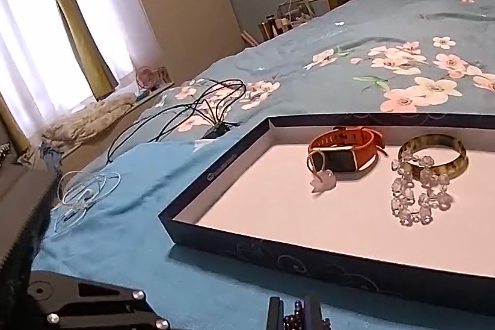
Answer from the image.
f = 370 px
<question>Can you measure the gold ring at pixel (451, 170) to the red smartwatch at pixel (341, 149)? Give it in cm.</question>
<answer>~9.7 cm</answer>
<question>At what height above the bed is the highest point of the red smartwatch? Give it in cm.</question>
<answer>Its top is 2.6 cm up.</answer>
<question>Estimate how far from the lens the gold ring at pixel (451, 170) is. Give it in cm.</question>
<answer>Somewhere near 28.1 cm.</answer>
